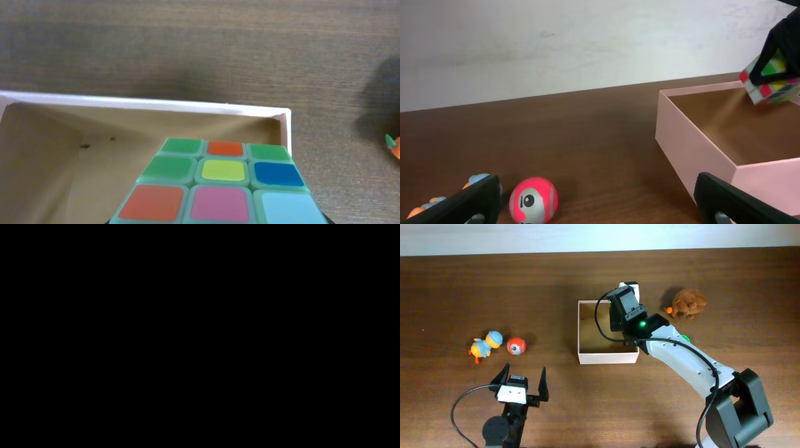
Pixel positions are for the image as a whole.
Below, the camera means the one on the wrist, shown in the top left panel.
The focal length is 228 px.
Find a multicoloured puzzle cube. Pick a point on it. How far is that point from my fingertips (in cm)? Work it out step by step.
Where the fingertips would meet: pixel (210, 208), depth ≈ 9.5 cm
Multicoloured puzzle cube: pixel (224, 192), depth ≈ 7.4 cm
Ahead = object depth - fingertip depth = 7.4 - 9.5 = -2.1 cm
Right of the fingertips ≈ 0.4 cm
Down from the fingertips ≈ -1.3 cm
Straight-line distance = √(ahead² + right² + down²) = √((-2.1)² + 0.4² + (-1.3)²) = 2.5 cm
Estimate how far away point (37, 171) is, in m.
0.187
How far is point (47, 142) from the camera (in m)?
0.194
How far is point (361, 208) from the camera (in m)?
0.216
